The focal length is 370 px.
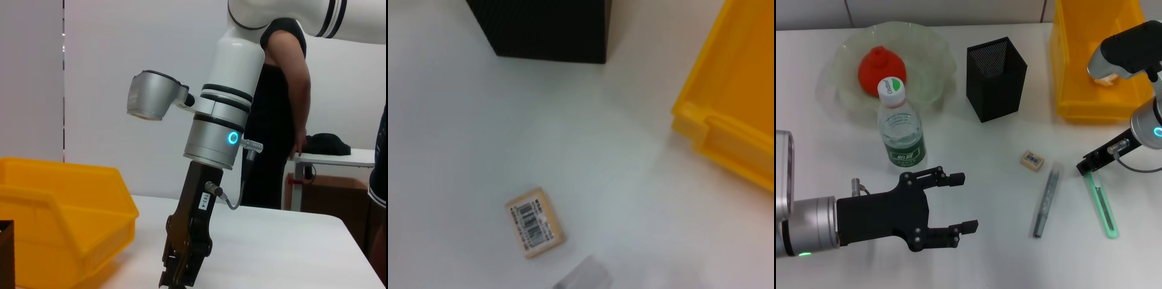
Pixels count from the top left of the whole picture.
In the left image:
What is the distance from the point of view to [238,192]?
813mm

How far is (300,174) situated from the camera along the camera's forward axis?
7.563 feet

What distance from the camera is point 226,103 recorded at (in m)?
0.40

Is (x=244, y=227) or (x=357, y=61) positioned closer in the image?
(x=244, y=227)

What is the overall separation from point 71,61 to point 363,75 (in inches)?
94.05

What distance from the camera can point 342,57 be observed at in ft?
8.71

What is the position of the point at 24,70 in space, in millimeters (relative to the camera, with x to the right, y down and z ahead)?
(-314, -146, 712)

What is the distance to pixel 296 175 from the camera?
2312 millimetres

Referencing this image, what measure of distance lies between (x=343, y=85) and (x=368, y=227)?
1.02m

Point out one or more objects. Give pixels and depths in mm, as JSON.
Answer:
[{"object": "yellow bin", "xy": [61, 210], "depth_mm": 380}]

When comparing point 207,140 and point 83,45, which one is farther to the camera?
point 83,45

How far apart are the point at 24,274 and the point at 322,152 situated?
6.595ft

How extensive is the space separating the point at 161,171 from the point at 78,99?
0.25 metres

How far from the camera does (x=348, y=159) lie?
2.01 meters

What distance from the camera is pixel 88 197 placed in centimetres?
52.0

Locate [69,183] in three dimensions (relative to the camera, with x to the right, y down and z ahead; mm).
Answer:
(-170, 54, 526)

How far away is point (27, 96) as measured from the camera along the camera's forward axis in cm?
72.4
